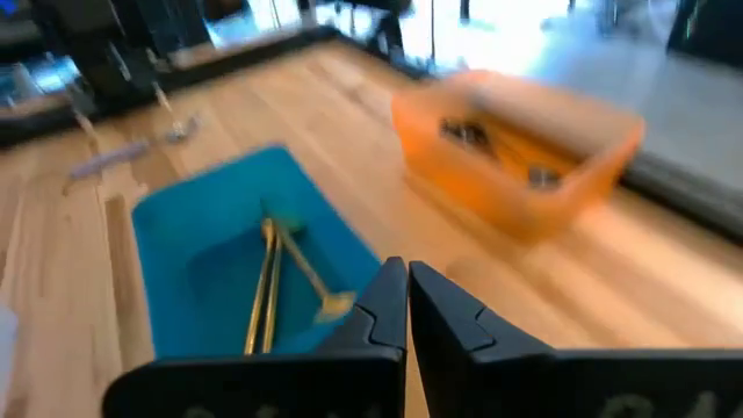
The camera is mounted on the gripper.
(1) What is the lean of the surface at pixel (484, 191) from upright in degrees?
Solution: 6°
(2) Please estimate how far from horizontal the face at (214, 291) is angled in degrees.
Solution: 2°
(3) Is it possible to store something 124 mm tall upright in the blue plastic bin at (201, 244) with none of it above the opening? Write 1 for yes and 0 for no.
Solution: 0
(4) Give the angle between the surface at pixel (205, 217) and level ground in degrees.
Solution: 83°
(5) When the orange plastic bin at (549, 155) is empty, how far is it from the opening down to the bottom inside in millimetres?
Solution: 61 mm
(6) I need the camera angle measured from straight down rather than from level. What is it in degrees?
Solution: 47°
